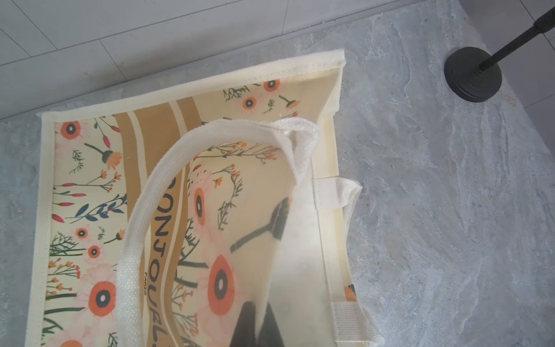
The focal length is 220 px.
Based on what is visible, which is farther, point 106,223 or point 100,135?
point 100,135

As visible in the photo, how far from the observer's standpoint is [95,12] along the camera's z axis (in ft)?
0.914

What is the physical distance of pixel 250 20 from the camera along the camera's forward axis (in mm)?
400

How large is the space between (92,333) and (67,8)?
409 mm

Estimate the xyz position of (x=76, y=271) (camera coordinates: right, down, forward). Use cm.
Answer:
(-29.8, 13.5, 29.0)

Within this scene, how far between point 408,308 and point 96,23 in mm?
623

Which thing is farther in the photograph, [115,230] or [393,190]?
[393,190]

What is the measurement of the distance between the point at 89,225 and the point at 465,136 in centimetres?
69.2

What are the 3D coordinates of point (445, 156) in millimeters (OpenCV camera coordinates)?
(318, -29, 453)

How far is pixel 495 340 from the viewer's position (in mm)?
390

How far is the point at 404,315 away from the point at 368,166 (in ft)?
0.779

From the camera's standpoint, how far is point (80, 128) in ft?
1.096

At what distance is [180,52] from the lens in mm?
388

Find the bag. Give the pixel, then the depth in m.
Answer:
(88, 181), 0.320 m

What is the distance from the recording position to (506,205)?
0.453 m

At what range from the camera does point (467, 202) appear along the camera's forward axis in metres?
0.439

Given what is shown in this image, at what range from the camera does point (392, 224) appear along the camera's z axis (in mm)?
402

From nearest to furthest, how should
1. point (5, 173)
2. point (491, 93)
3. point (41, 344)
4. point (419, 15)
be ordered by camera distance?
1. point (41, 344)
2. point (5, 173)
3. point (491, 93)
4. point (419, 15)
